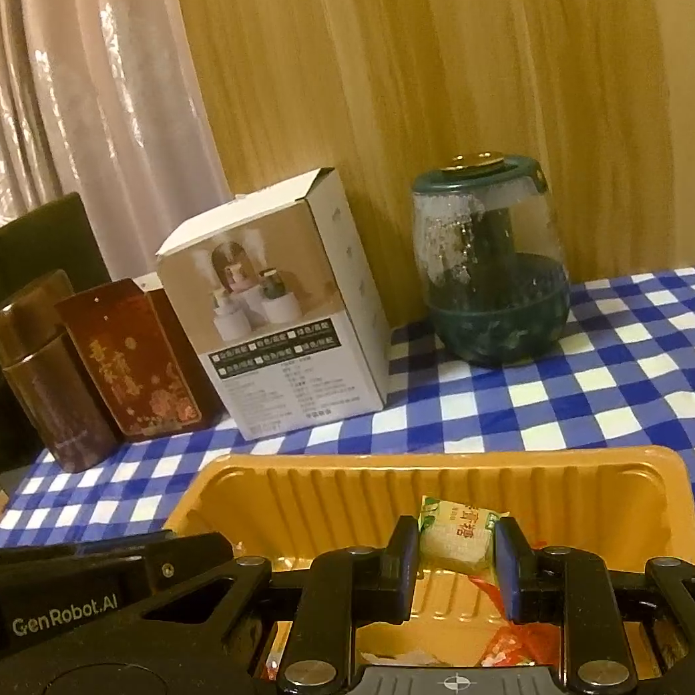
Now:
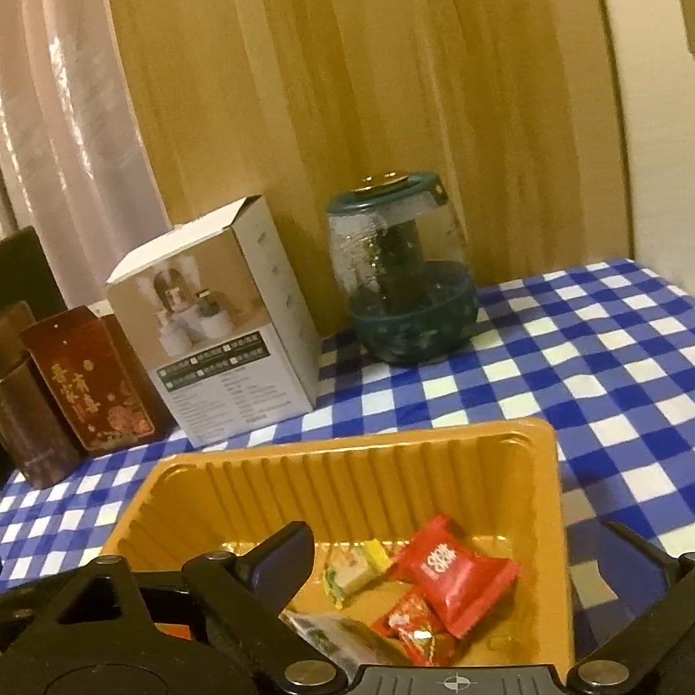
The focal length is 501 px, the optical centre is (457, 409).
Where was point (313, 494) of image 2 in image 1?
[393, 512]
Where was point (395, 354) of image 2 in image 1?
[478, 353]
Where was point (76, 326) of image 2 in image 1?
[120, 300]
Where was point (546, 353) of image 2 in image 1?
[642, 364]
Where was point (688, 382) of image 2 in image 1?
out of view
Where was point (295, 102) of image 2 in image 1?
[376, 69]
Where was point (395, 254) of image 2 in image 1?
[489, 243]
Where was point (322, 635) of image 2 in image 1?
hidden
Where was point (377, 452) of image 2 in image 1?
[478, 474]
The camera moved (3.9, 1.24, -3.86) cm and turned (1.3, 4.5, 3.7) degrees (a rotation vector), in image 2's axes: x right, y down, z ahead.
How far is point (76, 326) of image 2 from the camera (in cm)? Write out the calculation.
Same point in image 1: (120, 300)
Lens distortion: too large to triangulate
Estimated depth ~ 36.8 cm
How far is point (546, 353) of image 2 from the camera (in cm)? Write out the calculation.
Same point in image 1: (642, 364)
Lens distortion: too large to triangulate
Estimated depth ~ 43.7 cm
